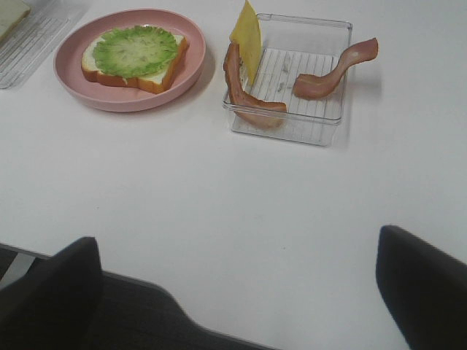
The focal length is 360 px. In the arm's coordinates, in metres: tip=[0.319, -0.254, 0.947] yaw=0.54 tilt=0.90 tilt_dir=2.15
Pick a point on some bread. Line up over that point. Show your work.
Bread: at (156, 83)
Spot straight below the gripper: (240, 330)
Error right in the picture ≈ -0.100 m
Error up in the picture ≈ 0.286 m
Picture right, in the arm's axes = (cos(yaw), sin(yaw)) = (cos(0.54), sin(0.54)) = (0.858, 0.514)
Picture up, in the arm's axes = (-sin(yaw), cos(yaw)) = (-0.514, 0.858)
Move = error right · picture right + error up · picture up = -0.100 · (0.858, 0.514) + 0.286 · (-0.514, 0.858) = (-0.233, 0.194) m
Target = tip + move = (0.319, -0.254) + (-0.233, 0.194) = (0.086, -0.060) m
Length of the move = √((-0.233)² + 0.194²) = 0.303 m
Lined up before the move (within 0.02 m)? 0.303 ≥ 0.02, so no
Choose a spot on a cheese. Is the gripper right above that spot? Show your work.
Cheese: at (246, 34)
Spot straight below the gripper: (240, 330)
Error right in the picture ≈ 0.015 m
Error up in the picture ≈ 0.332 m
Picture right, in the arm's axes = (cos(yaw), sin(yaw)) = (cos(0.54), sin(0.54)) = (0.858, 0.514)
Picture up, in the arm's axes = (-sin(yaw), cos(yaw)) = (-0.514, 0.858)
Move = error right · picture right + error up · picture up = 0.015 · (0.858, 0.514) + 0.332 · (-0.514, 0.858) = (-0.158, 0.293) m
Target = tip + move = (0.319, -0.254) + (-0.158, 0.293) = (0.161, 0.039) m
Length of the move = √((-0.158)² + 0.293²) = 0.333 m
Lined up (within 0.02 m)? 0.333 ≥ 0.02, so no
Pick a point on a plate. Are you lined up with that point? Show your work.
Plate: at (112, 98)
Spot straight below the gripper: (240, 330)
Error right in the picture ≈ -0.160 m
Error up in the picture ≈ 0.278 m
Picture right, in the arm's axes = (cos(yaw), sin(yaw)) = (cos(0.54), sin(0.54)) = (0.858, 0.514)
Picture up, in the arm's axes = (-sin(yaw), cos(yaw)) = (-0.514, 0.858)
Move = error right · picture right + error up · picture up = -0.160 · (0.858, 0.514) + 0.278 · (-0.514, 0.858) = (-0.280, 0.156) m
Target = tip + move = (0.319, -0.254) + (-0.280, 0.156) = (0.039, -0.098) m
Length of the move = √((-0.280)² + 0.156²) = 0.321 m
Lined up (within 0.02 m)? 0.321 ≥ 0.02, so no
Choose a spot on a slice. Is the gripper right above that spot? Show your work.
Slice: at (139, 57)
Spot straight below the gripper: (240, 330)
Error right in the picture ≈ -0.126 m
Error up in the picture ≈ 0.326 m
Picture right, in the arm's axes = (cos(yaw), sin(yaw)) = (cos(0.54), sin(0.54)) = (0.858, 0.514)
Picture up, in the arm's axes = (-sin(yaw), cos(yaw)) = (-0.514, 0.858)
Move = error right · picture right + error up · picture up = -0.126 · (0.858, 0.514) + 0.326 · (-0.514, 0.858) = (-0.276, 0.215) m
Target = tip + move = (0.319, -0.254) + (-0.276, 0.215) = (0.043, -0.039) m
Length of the move = √((-0.276)² + 0.215²) = 0.350 m
Lined up (within 0.02 m)? 0.350 ≥ 0.02, so no
